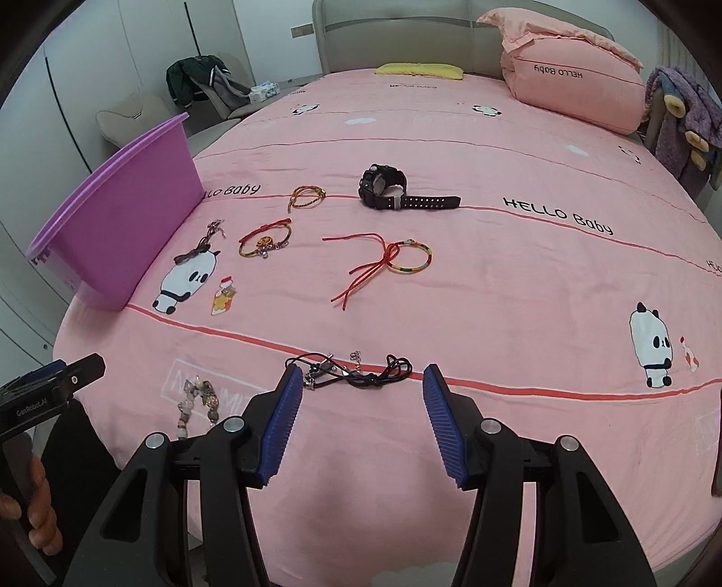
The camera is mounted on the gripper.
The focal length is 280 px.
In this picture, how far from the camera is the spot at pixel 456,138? 47.7 centimeters
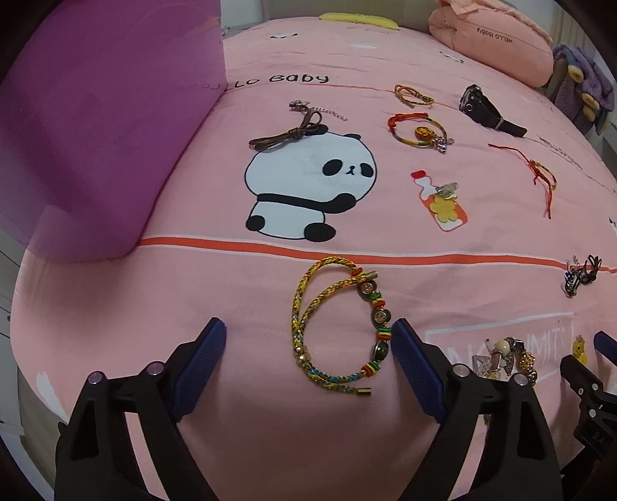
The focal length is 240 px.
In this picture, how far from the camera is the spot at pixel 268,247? 12.8 centimeters
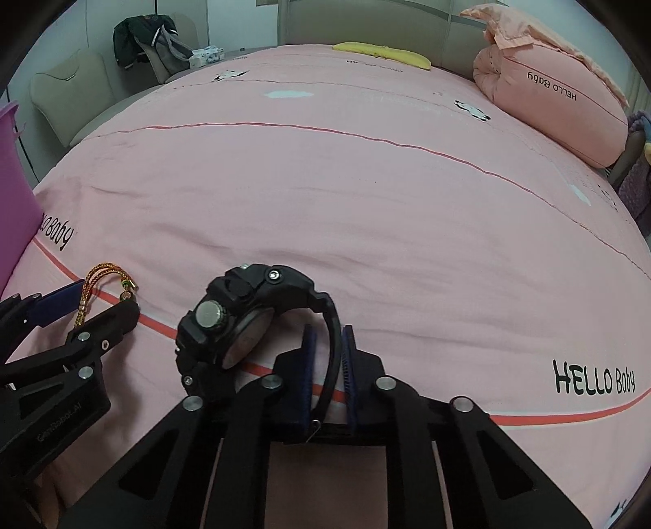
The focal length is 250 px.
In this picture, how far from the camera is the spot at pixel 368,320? 11.6 centimeters
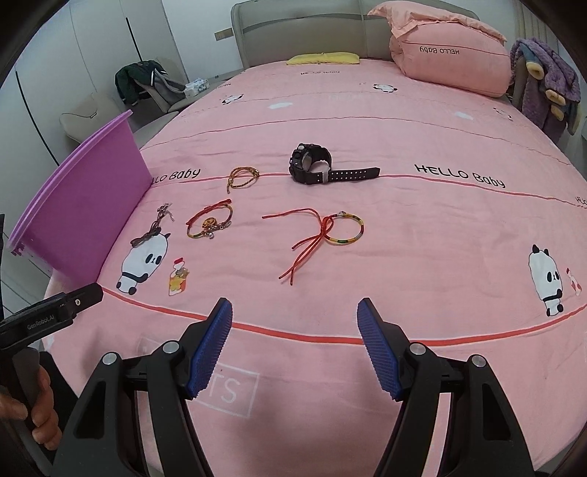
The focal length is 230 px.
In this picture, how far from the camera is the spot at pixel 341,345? 17.9 centimeters
